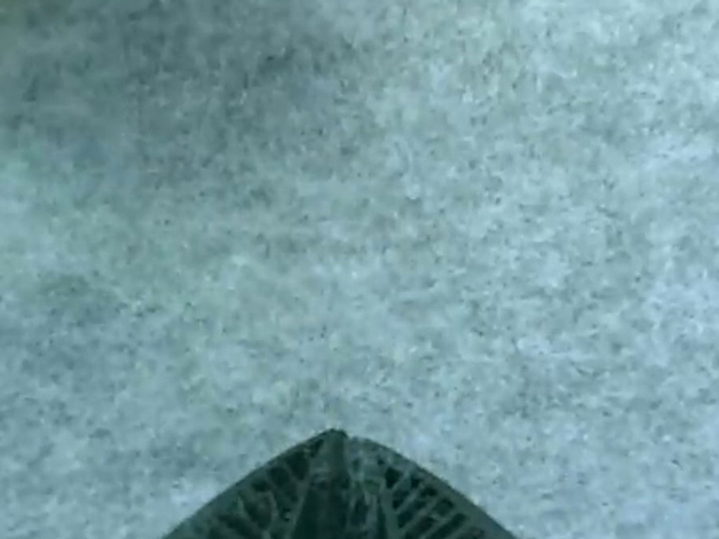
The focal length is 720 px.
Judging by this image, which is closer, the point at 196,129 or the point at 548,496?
the point at 548,496

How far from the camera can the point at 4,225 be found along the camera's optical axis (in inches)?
6.17

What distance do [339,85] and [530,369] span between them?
0.235ft

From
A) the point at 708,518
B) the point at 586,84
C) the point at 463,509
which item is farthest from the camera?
the point at 586,84

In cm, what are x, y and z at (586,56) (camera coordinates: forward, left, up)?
(15.2, -4.8, 4.4)

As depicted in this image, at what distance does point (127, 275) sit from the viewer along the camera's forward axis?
0.152 m

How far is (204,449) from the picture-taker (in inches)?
5.57

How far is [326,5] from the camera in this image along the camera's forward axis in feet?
0.529

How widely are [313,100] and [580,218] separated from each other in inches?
2.40

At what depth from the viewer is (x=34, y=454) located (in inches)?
5.70

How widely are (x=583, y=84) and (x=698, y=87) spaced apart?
23 mm

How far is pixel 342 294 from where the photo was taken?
0.146 m

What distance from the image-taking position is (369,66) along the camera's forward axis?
6.18 inches

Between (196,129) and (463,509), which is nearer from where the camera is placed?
(463,509)

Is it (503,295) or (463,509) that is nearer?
(463,509)

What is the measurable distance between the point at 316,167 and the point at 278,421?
53mm

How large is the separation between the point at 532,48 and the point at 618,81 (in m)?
0.019

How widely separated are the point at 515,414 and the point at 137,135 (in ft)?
0.322

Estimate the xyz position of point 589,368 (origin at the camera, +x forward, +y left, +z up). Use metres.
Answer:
(0.138, -0.045, -0.019)

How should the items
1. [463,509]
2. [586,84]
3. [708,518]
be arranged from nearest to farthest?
[463,509], [708,518], [586,84]

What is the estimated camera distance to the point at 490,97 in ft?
0.500

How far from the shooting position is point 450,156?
0.493 ft

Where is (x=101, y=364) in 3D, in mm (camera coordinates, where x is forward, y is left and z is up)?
(148, 52, -19)
